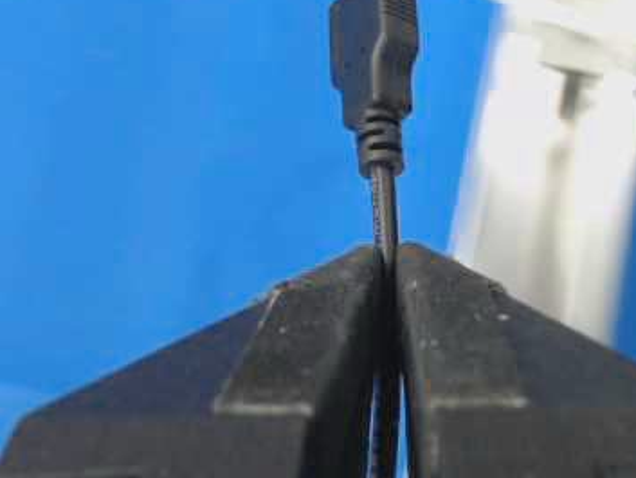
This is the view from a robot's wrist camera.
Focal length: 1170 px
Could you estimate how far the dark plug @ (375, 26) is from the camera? about 0.17 metres
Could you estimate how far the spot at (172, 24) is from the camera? about 0.28 metres
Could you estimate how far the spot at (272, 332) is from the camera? about 0.11 metres
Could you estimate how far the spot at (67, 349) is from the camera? about 0.25 metres
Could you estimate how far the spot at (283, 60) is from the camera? about 0.27 metres
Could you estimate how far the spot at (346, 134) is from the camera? about 0.26 metres
